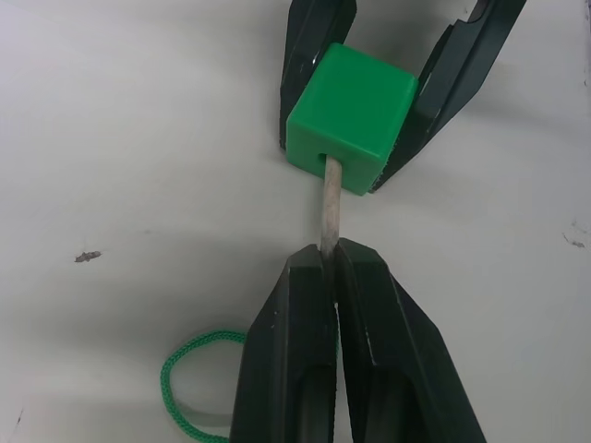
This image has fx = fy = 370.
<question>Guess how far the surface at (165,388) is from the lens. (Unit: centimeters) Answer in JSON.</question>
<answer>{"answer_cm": 9.3}</answer>
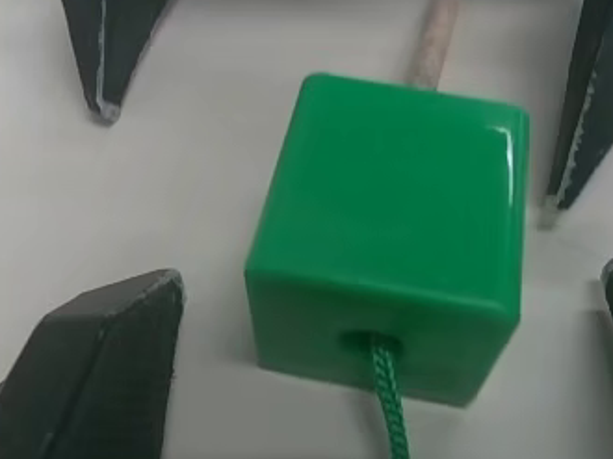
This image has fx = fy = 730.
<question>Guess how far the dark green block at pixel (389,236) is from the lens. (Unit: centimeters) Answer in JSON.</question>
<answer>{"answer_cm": 8.2}</answer>
